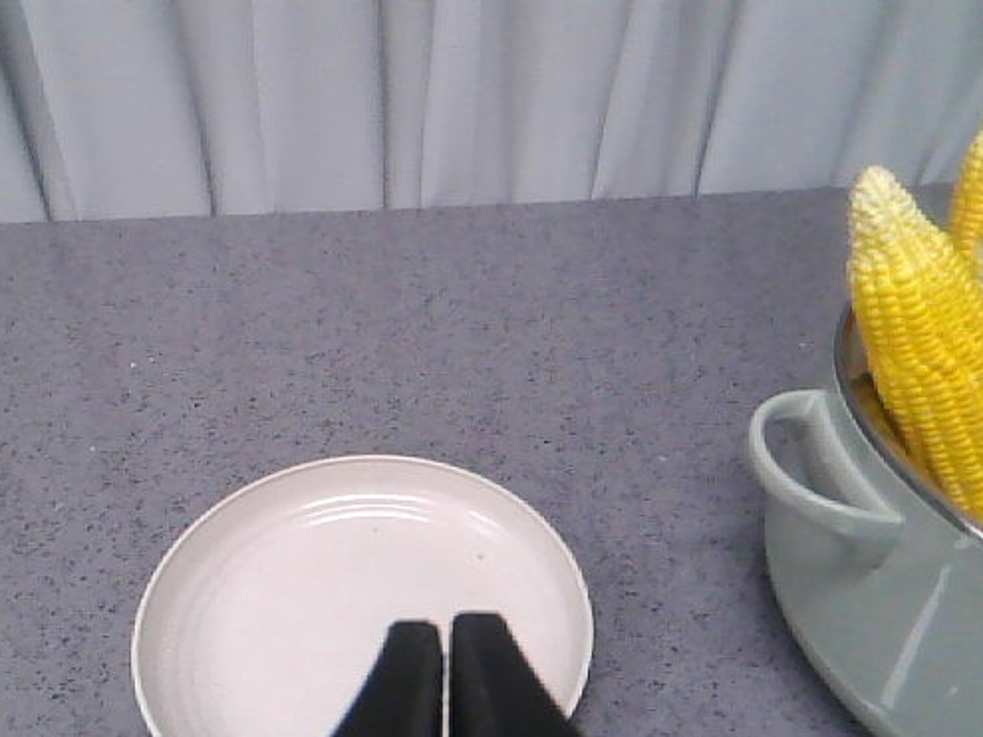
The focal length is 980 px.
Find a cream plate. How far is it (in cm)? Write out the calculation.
Pixel: (273, 600)
Opposite edges: (136, 690), (565, 544)
Span in the image = sqrt((565 - 136)^2 + (690 - 544)^2) = 453 px
True span ≈ 19.8 cm
Distance = focal length * true span / span in the image = 980 * 19.8 / 453 = 42.8 cm
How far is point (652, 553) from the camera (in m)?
0.50
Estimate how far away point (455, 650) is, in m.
0.10
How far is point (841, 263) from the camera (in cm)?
70.0
